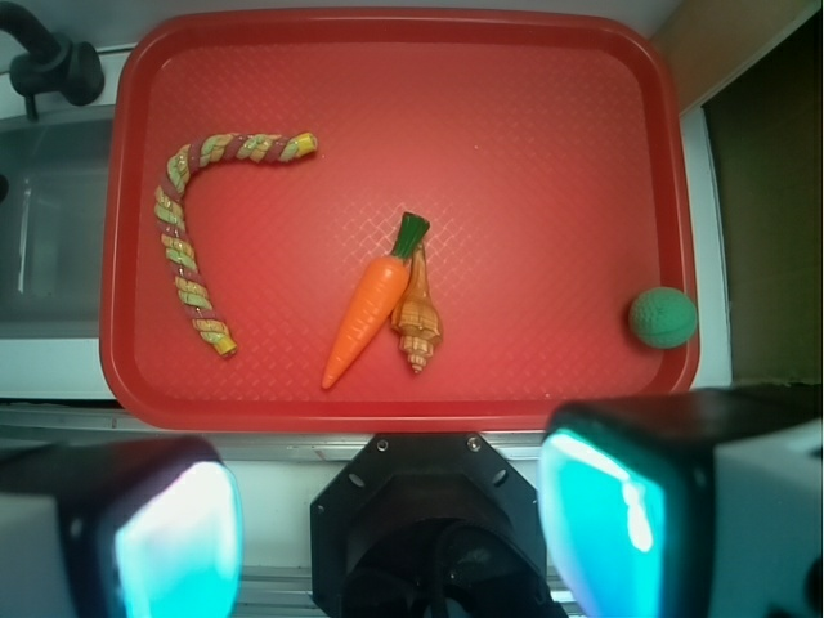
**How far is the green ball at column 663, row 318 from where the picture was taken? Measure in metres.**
Approximately 0.261 metres.

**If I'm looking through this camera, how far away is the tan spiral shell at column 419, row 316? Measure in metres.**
Approximately 0.268 metres.

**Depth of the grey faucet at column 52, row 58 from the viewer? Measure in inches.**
Approximately 10.5 inches.

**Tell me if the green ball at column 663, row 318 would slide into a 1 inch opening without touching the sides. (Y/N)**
N.

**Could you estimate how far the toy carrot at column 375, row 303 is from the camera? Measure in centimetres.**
Approximately 27.3 centimetres.

